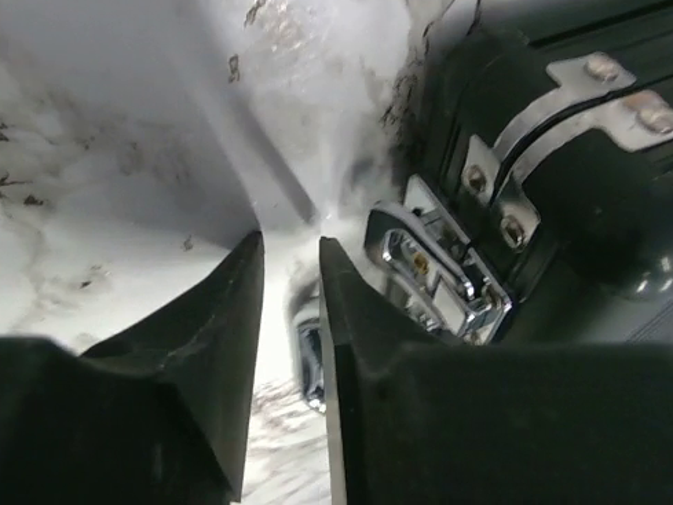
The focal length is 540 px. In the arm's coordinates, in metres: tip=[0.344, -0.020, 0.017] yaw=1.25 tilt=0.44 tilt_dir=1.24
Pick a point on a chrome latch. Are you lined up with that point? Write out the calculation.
Chrome latch: pixel (441, 271)
Going straight down, the gripper lands at: (283, 236)
Offset right in the image ≈ 0.025 m
Offset up in the image ≈ 0.017 m, after correcting for the viewing angle (in raw pixels, the point is below the landing spot)
Image right, in the arm's axes = (cos(yaw), sin(yaw)) = (cos(1.25), sin(1.25)) = (0.315, 0.949)
Image up, in the arm's axes = (-sin(yaw), cos(yaw)) = (-0.949, 0.315)
Move = offset right * image right + offset up * image up = 0.025 * (0.315, 0.949) + 0.017 * (-0.949, 0.315) = (-0.008, 0.029) m
Target = tip + move = (0.344, -0.020) + (-0.008, 0.029) = (0.336, 0.009) m
Distance to move = sqrt((-0.008)^2 + 0.029^2) = 0.030 m
Lined up (within 0.02 m)? 0.030 >= 0.02, so no
